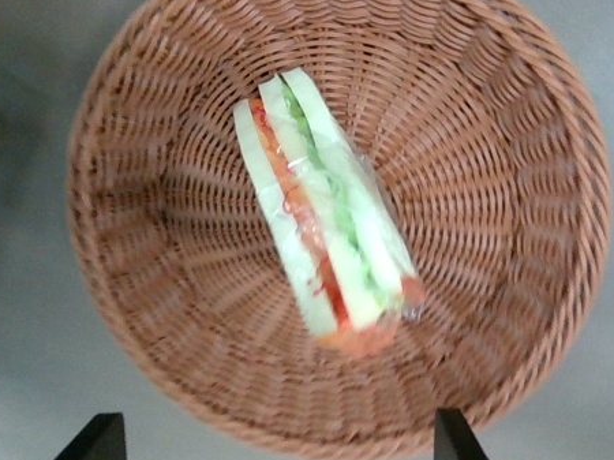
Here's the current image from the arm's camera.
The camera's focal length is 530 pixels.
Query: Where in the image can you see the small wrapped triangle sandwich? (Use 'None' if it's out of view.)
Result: [324, 220]
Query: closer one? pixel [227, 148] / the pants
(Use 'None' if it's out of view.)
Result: None
